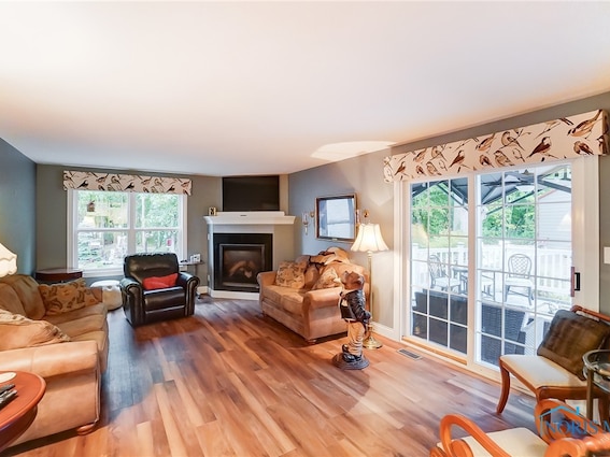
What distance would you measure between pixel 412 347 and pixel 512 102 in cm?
260

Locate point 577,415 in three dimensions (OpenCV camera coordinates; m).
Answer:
(1.31, 0.90, 1.44)

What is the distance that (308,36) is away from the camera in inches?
58.7

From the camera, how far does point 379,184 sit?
384 cm

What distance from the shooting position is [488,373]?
277cm

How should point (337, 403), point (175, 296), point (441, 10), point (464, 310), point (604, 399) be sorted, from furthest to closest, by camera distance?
1. point (175, 296)
2. point (464, 310)
3. point (337, 403)
4. point (604, 399)
5. point (441, 10)

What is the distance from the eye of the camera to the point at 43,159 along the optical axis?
14.6ft

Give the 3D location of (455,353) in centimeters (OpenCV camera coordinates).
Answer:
(156, 129, 313)

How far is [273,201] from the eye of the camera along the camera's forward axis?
19.3ft

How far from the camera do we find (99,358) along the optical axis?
2.40 meters

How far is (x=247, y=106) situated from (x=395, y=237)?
221 cm

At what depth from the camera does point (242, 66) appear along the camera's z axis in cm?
179

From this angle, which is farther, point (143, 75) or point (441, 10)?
point (143, 75)

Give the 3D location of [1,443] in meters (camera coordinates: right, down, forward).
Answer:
(-1.24, 0.88, 1.27)

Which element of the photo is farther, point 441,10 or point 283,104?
point 283,104

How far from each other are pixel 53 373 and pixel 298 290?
2.76m

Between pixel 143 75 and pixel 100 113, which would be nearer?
pixel 143 75

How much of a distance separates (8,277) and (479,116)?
15.4 feet

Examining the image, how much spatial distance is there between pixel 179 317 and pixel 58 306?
4.94 ft

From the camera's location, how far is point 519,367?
2.07m

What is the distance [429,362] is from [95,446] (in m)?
2.84

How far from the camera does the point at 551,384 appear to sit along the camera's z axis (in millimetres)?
1853

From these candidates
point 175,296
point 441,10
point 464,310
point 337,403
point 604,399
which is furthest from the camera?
point 175,296
